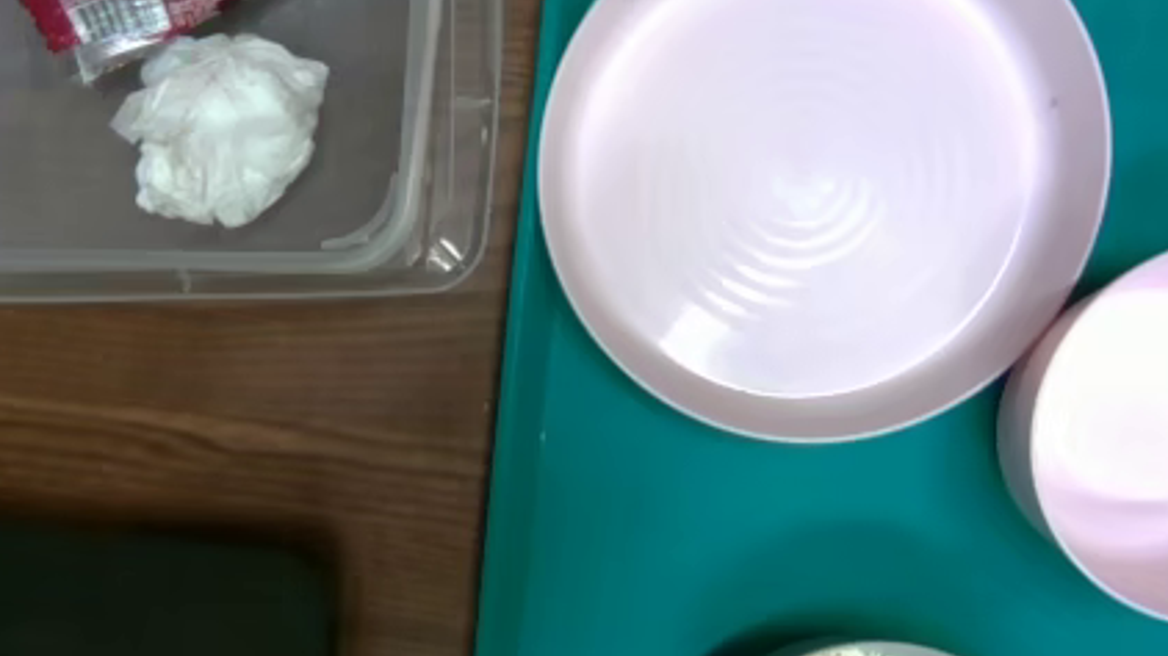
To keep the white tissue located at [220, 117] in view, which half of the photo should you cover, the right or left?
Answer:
Right.
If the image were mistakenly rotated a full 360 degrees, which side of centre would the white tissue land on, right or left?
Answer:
Left.
